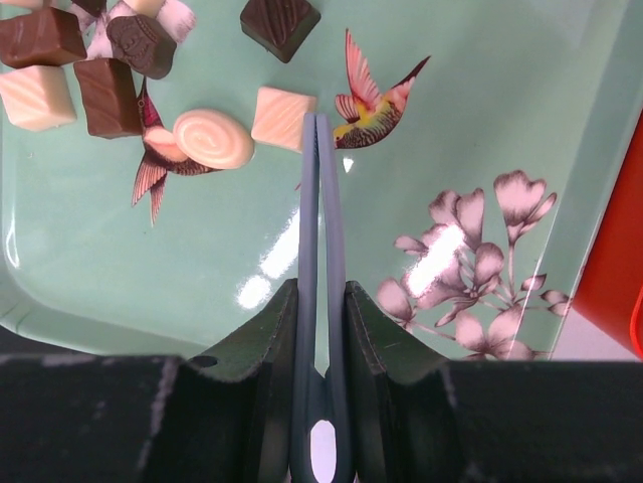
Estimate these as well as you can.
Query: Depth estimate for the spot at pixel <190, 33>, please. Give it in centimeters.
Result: 18.3 centimeters
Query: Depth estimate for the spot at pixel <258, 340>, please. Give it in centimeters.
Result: 8.9 centimeters
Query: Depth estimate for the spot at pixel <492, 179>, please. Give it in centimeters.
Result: 18.4 centimeters
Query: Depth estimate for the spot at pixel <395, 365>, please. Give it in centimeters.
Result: 7.2 centimeters
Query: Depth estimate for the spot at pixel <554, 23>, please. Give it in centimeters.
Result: 16.8 centimeters
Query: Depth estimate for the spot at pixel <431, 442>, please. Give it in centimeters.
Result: 4.7 centimeters
